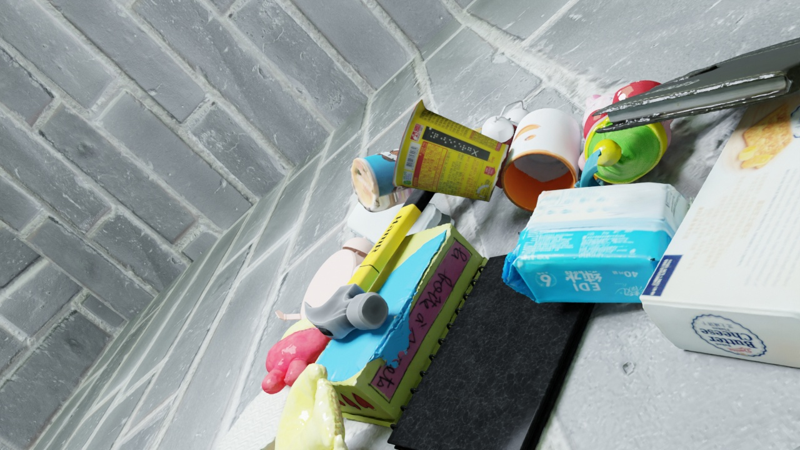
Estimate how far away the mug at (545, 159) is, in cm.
66.7
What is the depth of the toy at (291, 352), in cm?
69.0
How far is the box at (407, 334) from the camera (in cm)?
64.5
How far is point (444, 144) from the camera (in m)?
0.607
